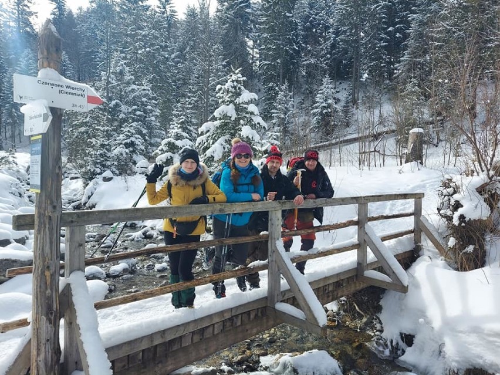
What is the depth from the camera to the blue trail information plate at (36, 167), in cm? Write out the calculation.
Edges: (36, 135), (34, 192)
True span parallel to the image plane ≈ 38.1 cm
Span in the image = √((36 - 34)² + (192 - 135)²) = 57 px
Focal length ≈ 340 px
Distance = focal length × true span / span in the image = 340 × 38.1 / 57 = 227.3 cm
